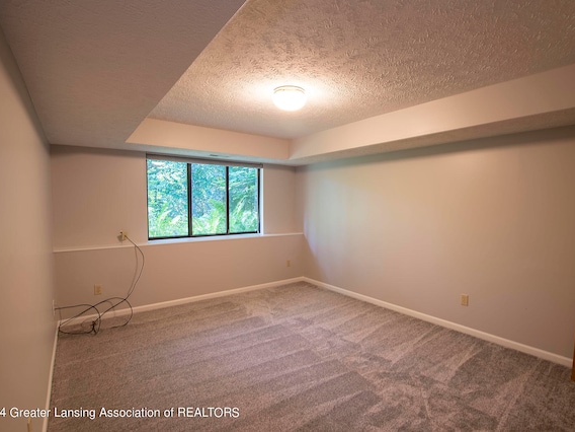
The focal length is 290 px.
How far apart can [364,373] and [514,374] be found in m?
1.20

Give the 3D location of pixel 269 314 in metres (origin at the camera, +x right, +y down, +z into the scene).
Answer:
(-0.21, 1.22, 3.62)

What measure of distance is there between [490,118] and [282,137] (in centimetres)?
264

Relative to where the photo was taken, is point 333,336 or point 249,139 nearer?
point 333,336

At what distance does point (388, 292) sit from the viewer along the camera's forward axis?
3.77m

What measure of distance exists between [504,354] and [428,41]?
2.71 meters

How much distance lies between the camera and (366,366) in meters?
2.43

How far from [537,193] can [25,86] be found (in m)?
3.82

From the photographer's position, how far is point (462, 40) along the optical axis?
1586mm

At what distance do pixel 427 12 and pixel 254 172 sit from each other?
12.6 ft

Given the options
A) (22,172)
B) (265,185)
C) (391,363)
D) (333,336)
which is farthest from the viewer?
(265,185)

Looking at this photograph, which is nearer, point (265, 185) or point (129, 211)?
point (129, 211)

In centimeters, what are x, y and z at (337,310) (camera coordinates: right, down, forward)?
(65, 122, 373)

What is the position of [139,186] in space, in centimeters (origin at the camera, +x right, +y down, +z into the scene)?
(-193, -39, 392)

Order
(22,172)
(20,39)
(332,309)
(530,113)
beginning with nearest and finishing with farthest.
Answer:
(20,39) < (22,172) < (530,113) < (332,309)

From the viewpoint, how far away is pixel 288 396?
2.09m

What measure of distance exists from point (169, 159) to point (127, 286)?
172 cm

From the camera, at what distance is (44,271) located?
7.55 feet

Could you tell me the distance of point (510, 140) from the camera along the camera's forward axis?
2647 mm

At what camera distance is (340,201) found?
4.43m

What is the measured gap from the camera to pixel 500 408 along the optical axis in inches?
74.5

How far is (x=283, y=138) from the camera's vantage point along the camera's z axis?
4332mm

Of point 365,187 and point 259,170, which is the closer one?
point 365,187
